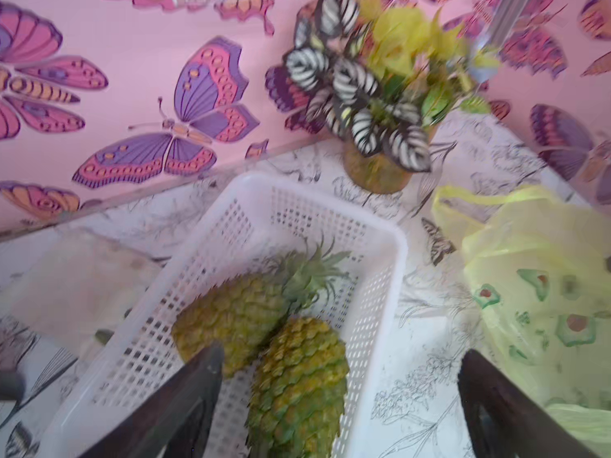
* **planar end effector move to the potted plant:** right 1.3 in; up 2.6 in
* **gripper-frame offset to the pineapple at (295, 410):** left 1.7 in; down 7.4 in; forward 3.5 in
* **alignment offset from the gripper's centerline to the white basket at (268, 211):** left 4.7 in; down 4.7 in
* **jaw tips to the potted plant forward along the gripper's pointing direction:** 10.3 in
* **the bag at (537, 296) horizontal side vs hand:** right
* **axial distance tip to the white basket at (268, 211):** 13.4 in
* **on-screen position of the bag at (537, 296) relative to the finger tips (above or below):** above
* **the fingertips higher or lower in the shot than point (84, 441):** higher
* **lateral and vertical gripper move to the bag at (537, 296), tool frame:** right 10.8 in; down 7.3 in
